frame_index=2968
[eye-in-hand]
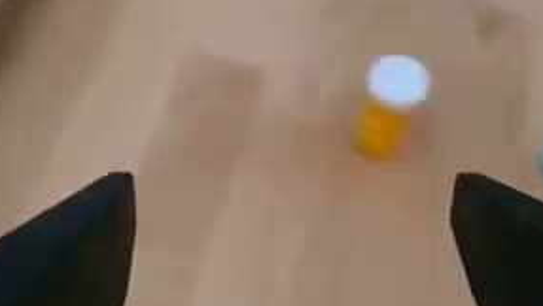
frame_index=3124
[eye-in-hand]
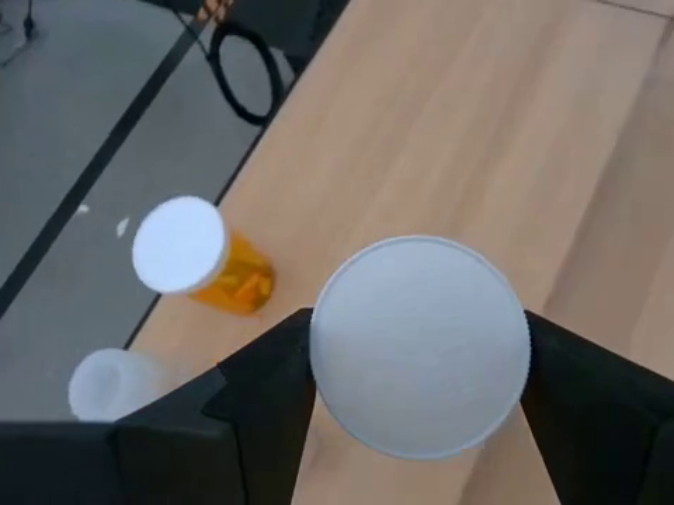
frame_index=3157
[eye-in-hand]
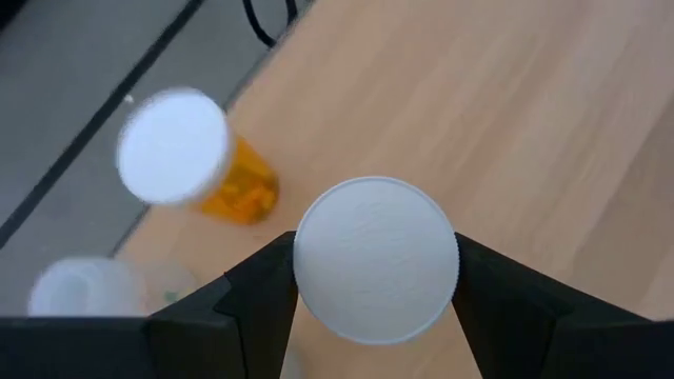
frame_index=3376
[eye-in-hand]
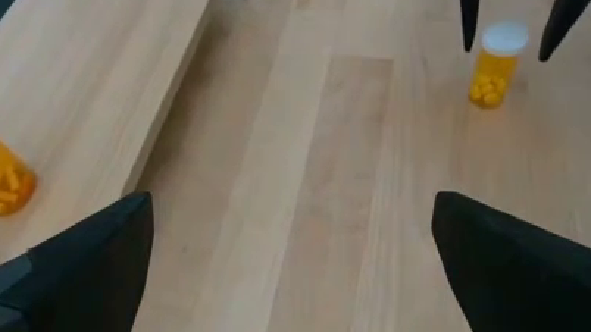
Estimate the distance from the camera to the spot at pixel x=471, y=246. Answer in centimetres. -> Around 9.6 centimetres.
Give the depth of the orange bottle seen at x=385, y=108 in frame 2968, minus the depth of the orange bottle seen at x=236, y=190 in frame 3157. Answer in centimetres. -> 13.0 centimetres.
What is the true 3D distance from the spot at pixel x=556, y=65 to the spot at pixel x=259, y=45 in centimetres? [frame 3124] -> Around 123.9 centimetres.
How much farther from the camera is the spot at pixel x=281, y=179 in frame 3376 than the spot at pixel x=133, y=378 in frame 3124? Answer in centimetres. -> 13.5 centimetres.
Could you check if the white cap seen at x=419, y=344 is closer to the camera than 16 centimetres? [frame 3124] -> Yes.
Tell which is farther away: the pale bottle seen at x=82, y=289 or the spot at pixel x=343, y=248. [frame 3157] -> The pale bottle seen at x=82, y=289.
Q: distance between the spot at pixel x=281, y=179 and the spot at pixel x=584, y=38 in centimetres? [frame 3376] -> Around 24.3 centimetres.
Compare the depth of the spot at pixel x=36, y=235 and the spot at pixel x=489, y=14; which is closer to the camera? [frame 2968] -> The spot at pixel x=36, y=235.
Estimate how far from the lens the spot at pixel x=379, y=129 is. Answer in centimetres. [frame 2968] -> Around 29.4 centimetres.
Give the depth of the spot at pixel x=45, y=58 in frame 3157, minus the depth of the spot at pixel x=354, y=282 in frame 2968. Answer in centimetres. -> 119.9 centimetres.
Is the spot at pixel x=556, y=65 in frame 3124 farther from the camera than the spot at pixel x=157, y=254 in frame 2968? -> No.
